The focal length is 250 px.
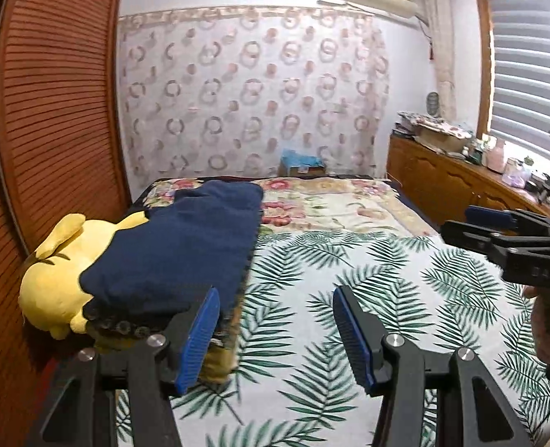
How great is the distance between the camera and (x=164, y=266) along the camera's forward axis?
236 millimetres

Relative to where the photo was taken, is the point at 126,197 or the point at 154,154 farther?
the point at 154,154

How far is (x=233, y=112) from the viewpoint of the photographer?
186.0 cm

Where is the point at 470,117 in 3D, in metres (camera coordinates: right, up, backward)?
(1.593, 0.878, -1.474)

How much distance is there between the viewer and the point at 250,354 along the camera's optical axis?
0.834 ft

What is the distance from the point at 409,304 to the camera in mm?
311

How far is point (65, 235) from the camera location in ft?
1.625

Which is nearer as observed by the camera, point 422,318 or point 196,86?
point 422,318

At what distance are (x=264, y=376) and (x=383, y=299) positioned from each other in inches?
7.77

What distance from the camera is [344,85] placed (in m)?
1.841

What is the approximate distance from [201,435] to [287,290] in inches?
8.85

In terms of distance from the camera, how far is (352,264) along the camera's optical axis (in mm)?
396

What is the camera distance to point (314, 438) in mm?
168

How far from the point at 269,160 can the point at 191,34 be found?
127.4 cm

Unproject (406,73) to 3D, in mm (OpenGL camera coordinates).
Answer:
(1220, 1405, -1824)

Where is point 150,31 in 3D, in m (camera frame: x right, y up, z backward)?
(-0.995, 1.534, -1.394)

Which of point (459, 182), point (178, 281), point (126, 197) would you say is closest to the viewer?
point (178, 281)

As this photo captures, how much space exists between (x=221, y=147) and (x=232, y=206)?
1.755 metres

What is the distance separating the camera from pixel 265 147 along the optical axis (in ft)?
6.684

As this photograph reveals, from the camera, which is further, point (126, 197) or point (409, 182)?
point (409, 182)

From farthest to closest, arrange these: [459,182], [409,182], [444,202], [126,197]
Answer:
[409,182], [444,202], [459,182], [126,197]

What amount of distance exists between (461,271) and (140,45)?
91.91 inches

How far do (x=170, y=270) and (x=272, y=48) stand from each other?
201.5 centimetres
